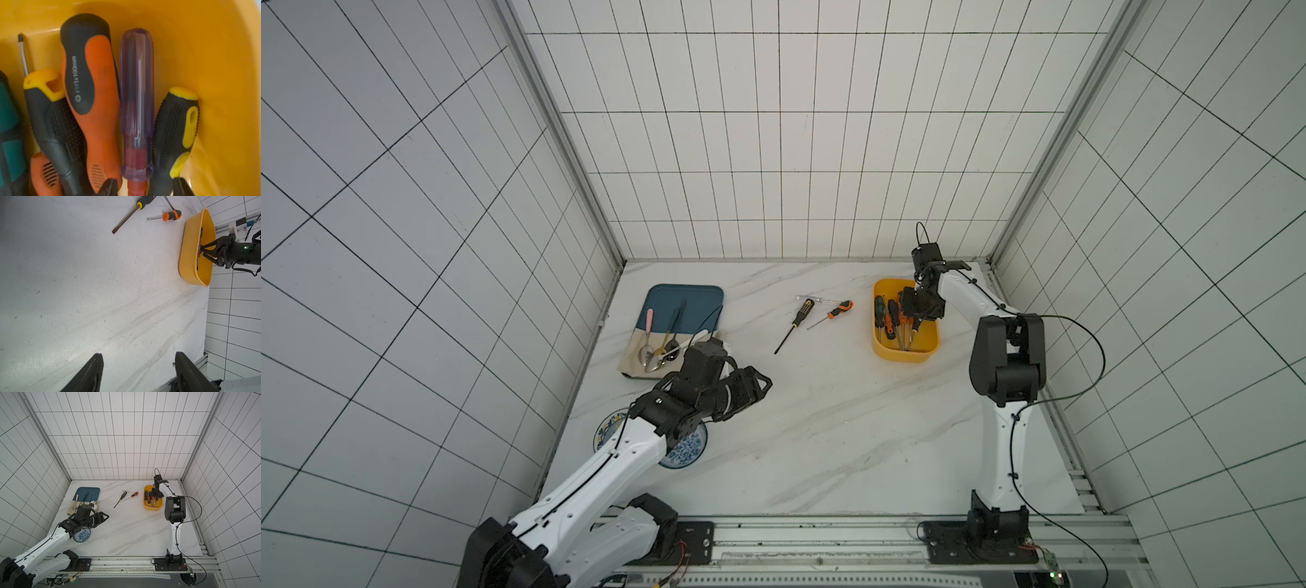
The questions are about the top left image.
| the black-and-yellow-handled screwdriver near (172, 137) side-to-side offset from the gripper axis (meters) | right: 0.014 |
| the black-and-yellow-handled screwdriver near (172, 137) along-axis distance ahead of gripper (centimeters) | 1.5 |
